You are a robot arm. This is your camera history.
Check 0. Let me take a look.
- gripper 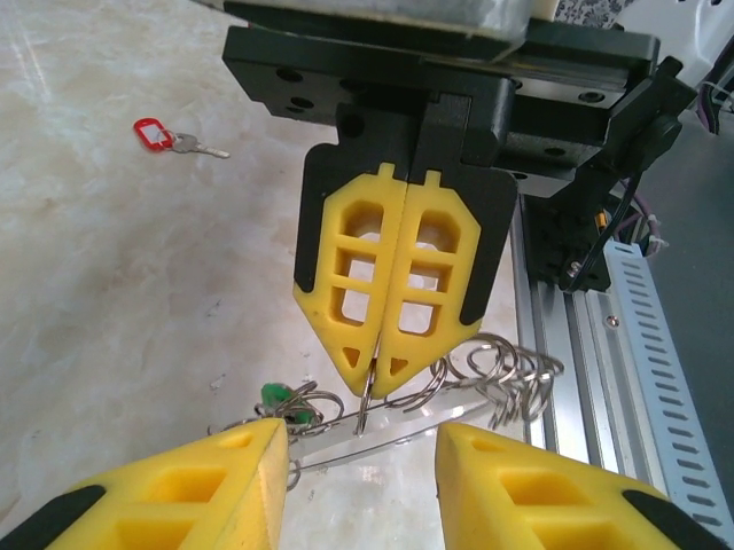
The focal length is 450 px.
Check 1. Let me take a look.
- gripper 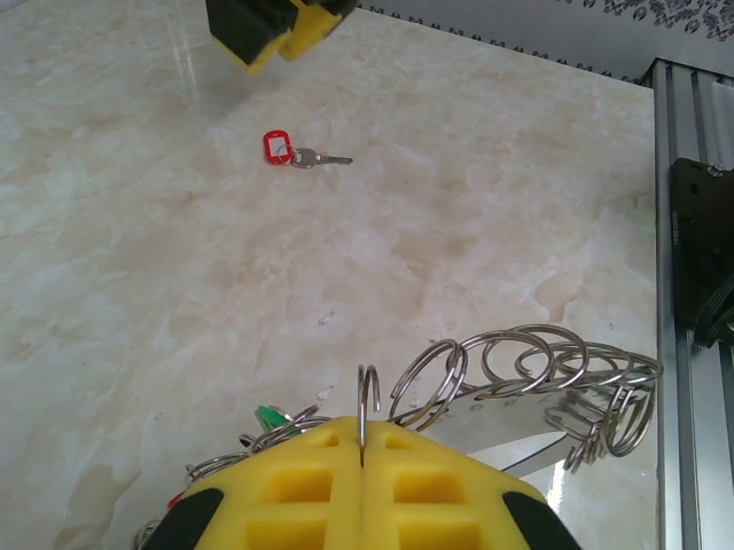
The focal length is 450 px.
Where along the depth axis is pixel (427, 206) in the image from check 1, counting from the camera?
Approximately 371 mm.
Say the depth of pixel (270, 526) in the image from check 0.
Approximately 82 mm.
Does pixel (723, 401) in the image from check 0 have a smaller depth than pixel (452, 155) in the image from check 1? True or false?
True.
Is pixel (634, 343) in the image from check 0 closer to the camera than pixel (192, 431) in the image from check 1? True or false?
False.
